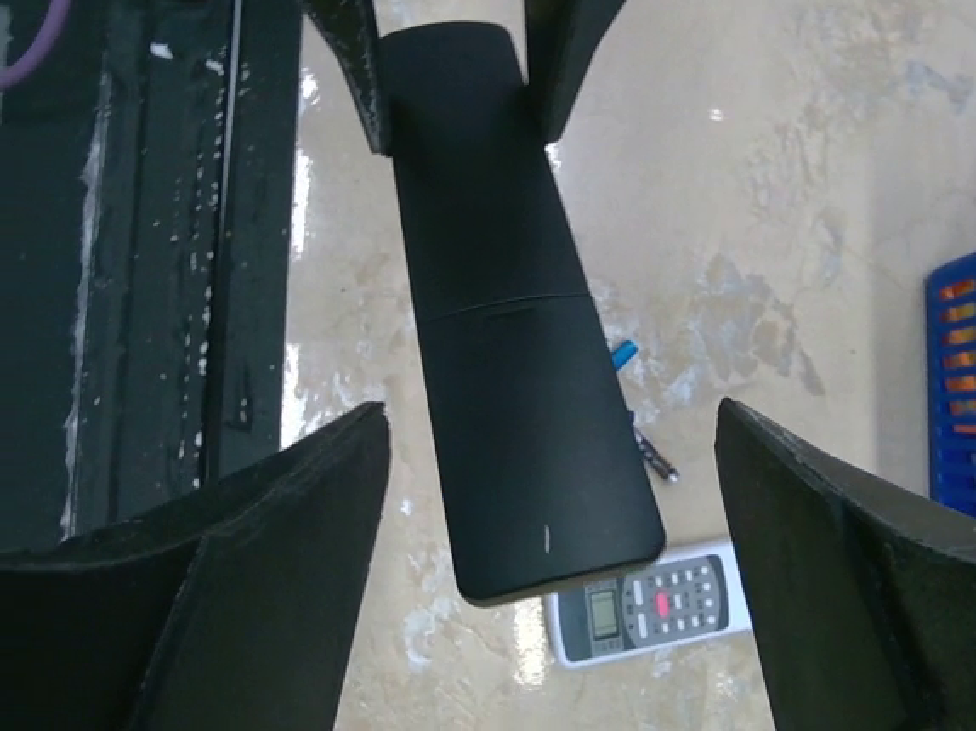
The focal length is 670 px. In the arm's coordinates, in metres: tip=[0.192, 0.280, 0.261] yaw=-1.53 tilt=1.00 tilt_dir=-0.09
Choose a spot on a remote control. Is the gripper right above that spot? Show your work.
Remote control: at (686, 599)
Going straight down, the gripper lands at: (551, 413)
Offset right in the picture ~ 0.127 m
Offset up in the picture ~ -0.109 m
Picture right, in the arm's axes = (cos(yaw), sin(yaw)) = (cos(-1.53), sin(-1.53)) = (0.041, -0.999)
Picture up, in the arm's axes = (-sin(yaw), cos(yaw)) = (0.999, 0.041)
Move = offset right * picture right + offset up * picture up = 0.127 * (0.041, -0.999) + (-0.109) * (0.999, 0.041) = (-0.104, -0.131) m
Target = tip + move = (0.192, 0.280) + (-0.104, -0.131) = (0.088, 0.149) m
Distance to move = sqrt((-0.104)**2 + (-0.131)**2) = 0.167 m
Lined up (within 0.02 m)? 0.167 >= 0.02, so no
